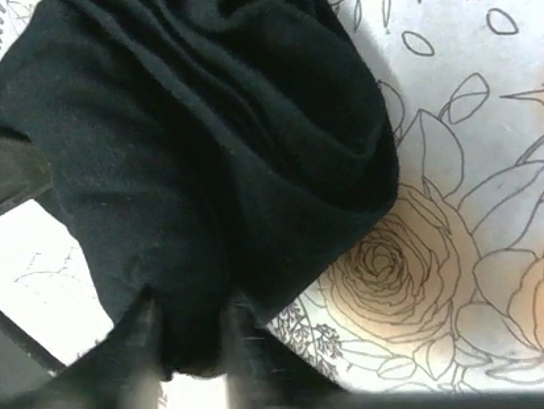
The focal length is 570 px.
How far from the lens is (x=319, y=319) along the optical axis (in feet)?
0.488

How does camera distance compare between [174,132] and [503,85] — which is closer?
[503,85]

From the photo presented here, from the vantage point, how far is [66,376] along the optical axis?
0.279 feet

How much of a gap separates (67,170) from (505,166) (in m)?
0.096

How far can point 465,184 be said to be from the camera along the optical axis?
11.8 centimetres

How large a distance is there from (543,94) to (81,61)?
0.098 m

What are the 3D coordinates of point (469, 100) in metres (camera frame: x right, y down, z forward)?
(0.037, -0.019, 0.114)

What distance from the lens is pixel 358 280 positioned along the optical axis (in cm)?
13.9

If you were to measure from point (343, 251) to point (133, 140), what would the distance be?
5.3 centimetres

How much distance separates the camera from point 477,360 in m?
0.125

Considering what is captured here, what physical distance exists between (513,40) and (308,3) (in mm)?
42

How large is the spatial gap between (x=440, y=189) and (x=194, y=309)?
5.8 centimetres

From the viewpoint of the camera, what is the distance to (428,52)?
0.117 meters

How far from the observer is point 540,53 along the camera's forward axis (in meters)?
0.105

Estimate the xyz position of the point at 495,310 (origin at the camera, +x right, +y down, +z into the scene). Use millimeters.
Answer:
(44, 21, 120)

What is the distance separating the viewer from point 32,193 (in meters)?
0.157

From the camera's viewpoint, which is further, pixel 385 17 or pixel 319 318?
pixel 319 318

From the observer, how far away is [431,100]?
0.390ft

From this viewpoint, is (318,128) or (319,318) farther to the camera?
(319,318)

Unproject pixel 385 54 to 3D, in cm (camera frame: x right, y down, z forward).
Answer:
(2.3, -3.1, 12.2)

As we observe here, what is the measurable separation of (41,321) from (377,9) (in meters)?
0.207
